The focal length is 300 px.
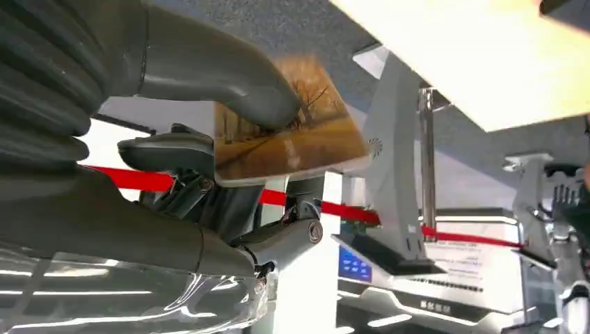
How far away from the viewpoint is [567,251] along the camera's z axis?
4.721ft

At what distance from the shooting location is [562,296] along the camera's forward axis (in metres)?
1.429

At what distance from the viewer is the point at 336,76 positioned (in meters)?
1.833

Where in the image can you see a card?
(291, 143)
